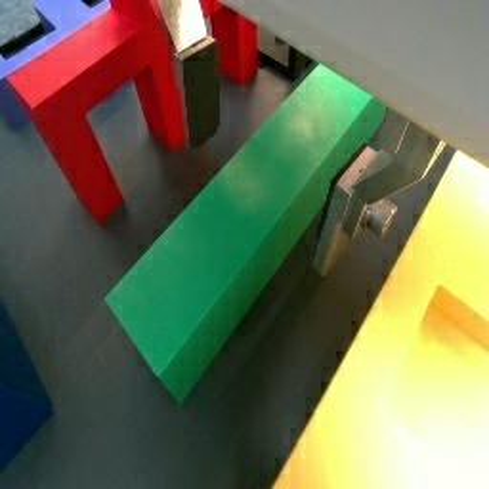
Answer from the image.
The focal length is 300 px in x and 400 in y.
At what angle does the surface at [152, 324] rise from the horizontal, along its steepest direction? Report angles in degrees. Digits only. 0
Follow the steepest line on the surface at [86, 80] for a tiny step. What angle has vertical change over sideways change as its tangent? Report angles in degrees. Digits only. 90
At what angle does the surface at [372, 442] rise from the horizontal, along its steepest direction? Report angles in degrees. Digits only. 0
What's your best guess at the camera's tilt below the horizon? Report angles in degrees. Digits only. 56
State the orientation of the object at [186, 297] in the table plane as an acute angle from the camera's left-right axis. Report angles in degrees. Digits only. 48
